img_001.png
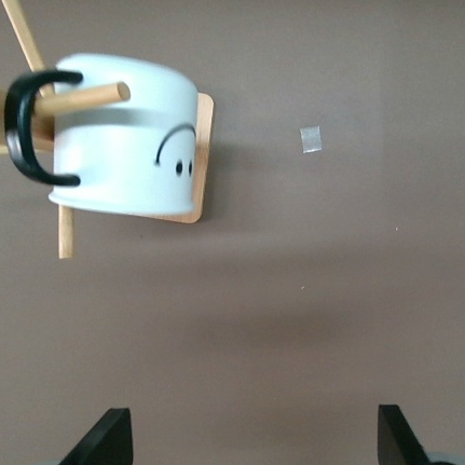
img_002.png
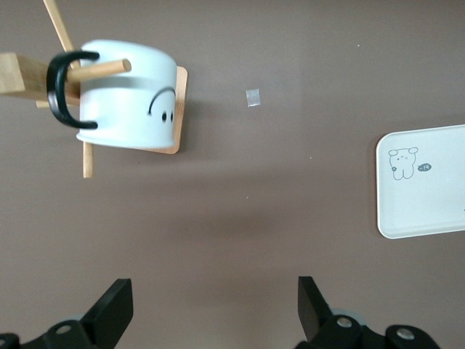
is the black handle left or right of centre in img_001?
left
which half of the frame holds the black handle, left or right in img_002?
left
